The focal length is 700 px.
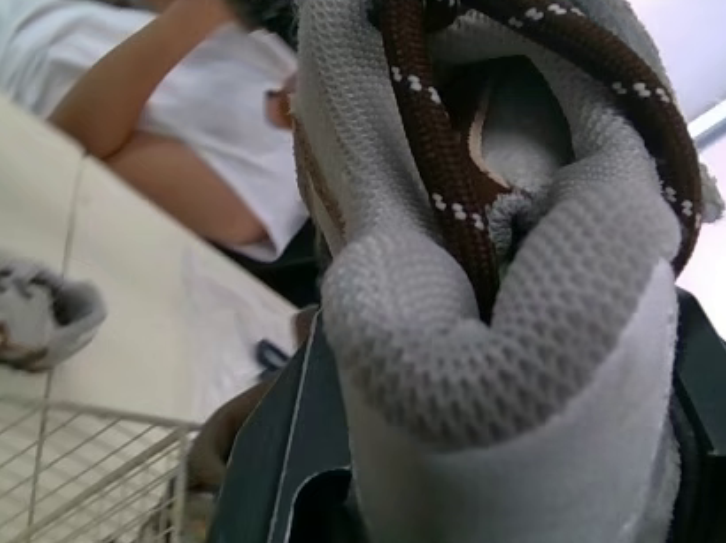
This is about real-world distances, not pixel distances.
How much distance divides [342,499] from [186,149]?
0.93 m

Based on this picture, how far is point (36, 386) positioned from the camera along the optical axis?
1.614 feet

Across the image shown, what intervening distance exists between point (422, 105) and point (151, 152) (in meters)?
0.93

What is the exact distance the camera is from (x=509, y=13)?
0.220ft

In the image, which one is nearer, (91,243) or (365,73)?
(365,73)

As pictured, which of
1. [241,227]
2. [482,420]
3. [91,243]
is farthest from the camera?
[241,227]

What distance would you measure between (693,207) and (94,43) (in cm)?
103.1

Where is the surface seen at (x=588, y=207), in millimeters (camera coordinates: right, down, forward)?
(19, -5, 57)

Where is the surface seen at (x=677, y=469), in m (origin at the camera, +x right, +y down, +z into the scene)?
(0.030, 0.019, 0.063)

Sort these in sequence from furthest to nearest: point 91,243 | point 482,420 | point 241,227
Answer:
point 241,227 → point 91,243 → point 482,420

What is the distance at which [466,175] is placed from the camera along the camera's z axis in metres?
0.06

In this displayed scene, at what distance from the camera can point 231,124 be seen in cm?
99.5

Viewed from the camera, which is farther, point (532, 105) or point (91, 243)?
point (91, 243)

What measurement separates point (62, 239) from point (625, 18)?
61.0 centimetres

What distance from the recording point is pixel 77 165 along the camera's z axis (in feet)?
2.29

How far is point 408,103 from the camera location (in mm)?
65

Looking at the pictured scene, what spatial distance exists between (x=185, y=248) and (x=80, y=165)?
146 mm

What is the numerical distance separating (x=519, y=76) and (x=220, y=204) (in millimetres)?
889

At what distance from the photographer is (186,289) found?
746mm

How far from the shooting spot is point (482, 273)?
62 mm

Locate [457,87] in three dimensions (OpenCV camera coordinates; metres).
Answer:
(0.010, -0.020, 0.076)

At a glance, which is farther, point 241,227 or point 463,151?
point 241,227

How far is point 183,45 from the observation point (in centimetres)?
91.9
